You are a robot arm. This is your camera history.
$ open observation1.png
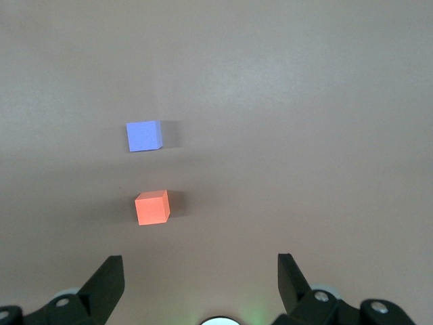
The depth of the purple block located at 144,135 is 550 millimetres.
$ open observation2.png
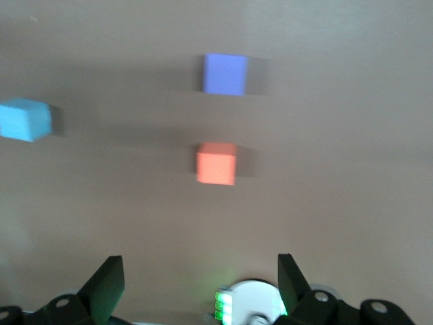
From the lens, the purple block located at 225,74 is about 410 millimetres away.
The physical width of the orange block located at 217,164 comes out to 73 millimetres.
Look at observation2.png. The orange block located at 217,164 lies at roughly 475 millimetres from the camera.
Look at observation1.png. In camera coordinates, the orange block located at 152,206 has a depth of 577 millimetres.
